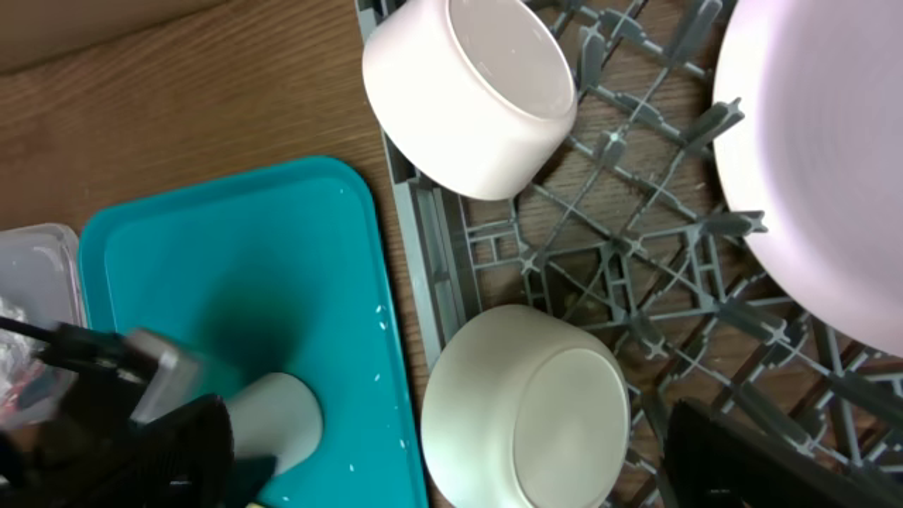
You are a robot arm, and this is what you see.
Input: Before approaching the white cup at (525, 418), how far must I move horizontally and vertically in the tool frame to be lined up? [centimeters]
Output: 3.5 centimetres to the right and 8.3 centimetres down
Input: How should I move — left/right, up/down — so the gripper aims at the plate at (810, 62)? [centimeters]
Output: 16.8 centimetres to the right and 6.4 centimetres up
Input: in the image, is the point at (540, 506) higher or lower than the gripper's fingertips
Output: Lower
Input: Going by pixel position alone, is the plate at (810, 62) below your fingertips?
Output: No
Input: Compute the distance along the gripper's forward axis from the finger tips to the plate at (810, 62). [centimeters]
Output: Around 15.8 centimetres
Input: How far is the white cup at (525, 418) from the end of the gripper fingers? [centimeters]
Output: Around 12.4 centimetres
